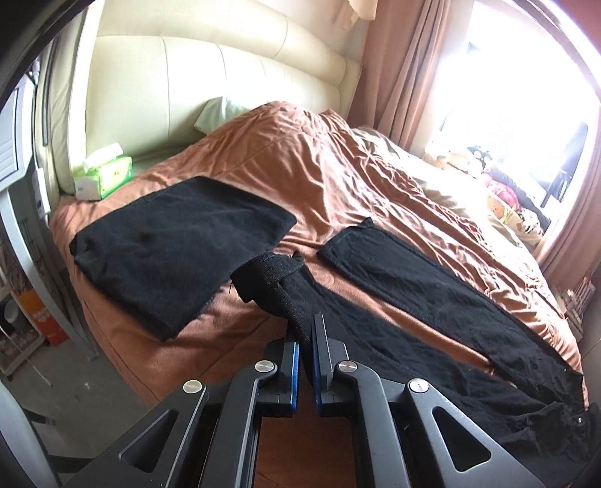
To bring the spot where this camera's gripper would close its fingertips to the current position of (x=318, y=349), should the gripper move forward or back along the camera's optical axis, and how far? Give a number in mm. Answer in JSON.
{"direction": "back", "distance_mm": 45}

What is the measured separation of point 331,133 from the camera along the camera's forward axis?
2.323ft

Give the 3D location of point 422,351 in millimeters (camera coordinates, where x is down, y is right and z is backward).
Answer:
(124, 164, -268)

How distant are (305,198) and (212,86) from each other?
471 mm

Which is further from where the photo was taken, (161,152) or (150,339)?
(161,152)

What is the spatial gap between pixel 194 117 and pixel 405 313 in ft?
2.319

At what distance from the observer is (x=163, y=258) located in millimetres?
222

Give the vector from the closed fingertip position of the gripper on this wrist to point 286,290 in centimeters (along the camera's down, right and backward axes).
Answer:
(-1.7, -0.9, -1.1)

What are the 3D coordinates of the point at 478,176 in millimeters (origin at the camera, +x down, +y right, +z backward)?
(-597, 1249, -1200)

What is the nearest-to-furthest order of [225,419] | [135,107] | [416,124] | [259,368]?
[225,419]
[259,368]
[135,107]
[416,124]

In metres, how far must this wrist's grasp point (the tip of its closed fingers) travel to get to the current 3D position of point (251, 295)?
0.032

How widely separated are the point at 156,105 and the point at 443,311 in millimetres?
784

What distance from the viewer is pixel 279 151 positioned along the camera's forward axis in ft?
1.702

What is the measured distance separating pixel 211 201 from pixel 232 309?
20.6 centimetres

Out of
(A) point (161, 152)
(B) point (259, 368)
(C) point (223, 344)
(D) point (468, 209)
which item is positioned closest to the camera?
(B) point (259, 368)

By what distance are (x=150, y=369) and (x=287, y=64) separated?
3.796 feet

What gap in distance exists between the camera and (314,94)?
1.012m

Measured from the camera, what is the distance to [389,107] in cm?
120.7

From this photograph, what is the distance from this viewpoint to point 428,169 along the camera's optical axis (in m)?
1.048

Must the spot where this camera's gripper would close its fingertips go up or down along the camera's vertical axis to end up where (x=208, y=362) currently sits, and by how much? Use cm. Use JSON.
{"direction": "down", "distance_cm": 6.2}

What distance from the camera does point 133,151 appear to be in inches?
16.78

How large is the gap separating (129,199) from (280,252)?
32.2 cm

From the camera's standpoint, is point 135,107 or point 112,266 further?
point 135,107

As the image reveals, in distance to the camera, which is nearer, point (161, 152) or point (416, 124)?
point (161, 152)

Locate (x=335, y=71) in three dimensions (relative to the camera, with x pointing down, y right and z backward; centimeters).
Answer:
(-117.7, 21.1, -107.8)

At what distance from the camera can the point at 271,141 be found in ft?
1.706

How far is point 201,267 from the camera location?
0.738ft
